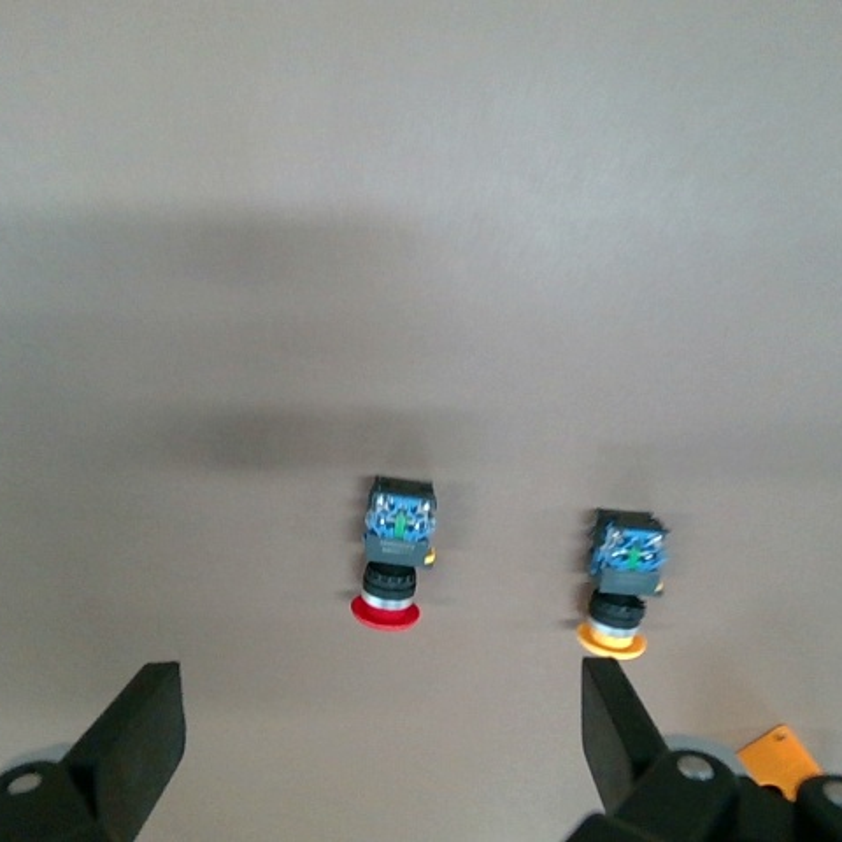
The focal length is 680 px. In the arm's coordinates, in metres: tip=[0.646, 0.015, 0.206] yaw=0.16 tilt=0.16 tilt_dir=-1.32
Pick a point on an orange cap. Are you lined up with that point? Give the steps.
Orange cap: pixel (611, 641)
Spot straight below the gripper: (396, 430)
Gap right in the image ≈ 0.116 m
Gap up in the image ≈ -0.116 m
Image right, in the arm's axes = (cos(yaw), sin(yaw)) = (cos(0.16), sin(0.16)) = (0.987, 0.159)
Image up, in the arm's axes = (-sin(yaw), cos(yaw)) = (-0.159, 0.987)
Move = gap right · image right + gap up · image up = 0.116 · (0.987, 0.159) + (-0.116) · (-0.159, 0.987) = (0.133, -0.096) m
New position = tip + move = (0.646, 0.015) + (0.133, -0.096) = (0.779, -0.081) m
Distance to move = √(0.133² + (-0.096)²) = 0.164 m
Lined up (within 0.02 m)? 0.164 ≥ 0.02, so no
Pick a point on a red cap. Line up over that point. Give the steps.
Red cap: pixel (383, 607)
Spot straight below the gripper: (396, 430)
Gap right in the image ≈ -0.009 m
Gap up in the image ≈ -0.091 m
Image right, in the arm's axes = (cos(yaw), sin(yaw)) = (cos(0.16), sin(0.16)) = (0.987, 0.159)
Image up, in the arm's axes = (-sin(yaw), cos(yaw)) = (-0.159, 0.987)
Move = gap right · image right + gap up · image up = -0.009 · (0.987, 0.159) + (-0.091) · (-0.159, 0.987) = (0.006, -0.091) m
New position = tip + move = (0.646, 0.015) + (0.006, -0.091) = (0.652, -0.076) m
Distance to move = √(0.006² + (-0.091)²) = 0.091 m
Lined up to begin with (within 0.02 m)? 0.091 ≥ 0.02, so no
